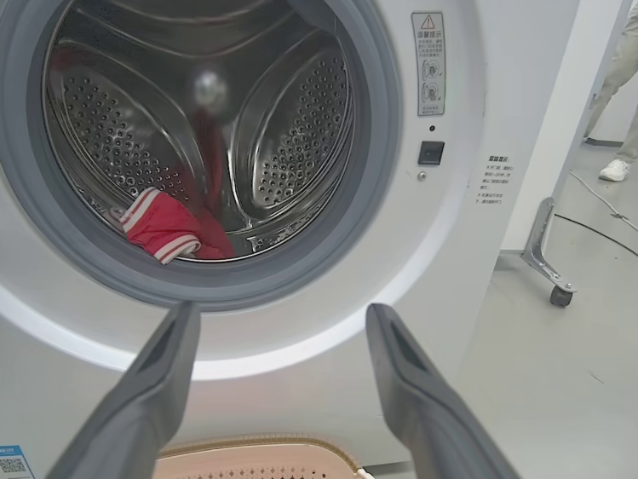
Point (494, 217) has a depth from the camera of 15.8in.
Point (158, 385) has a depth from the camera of 3.0in.
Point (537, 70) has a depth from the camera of 13.8in.
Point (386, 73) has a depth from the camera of 13.3in.
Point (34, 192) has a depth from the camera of 12.5in.
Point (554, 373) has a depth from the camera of 32.3in.
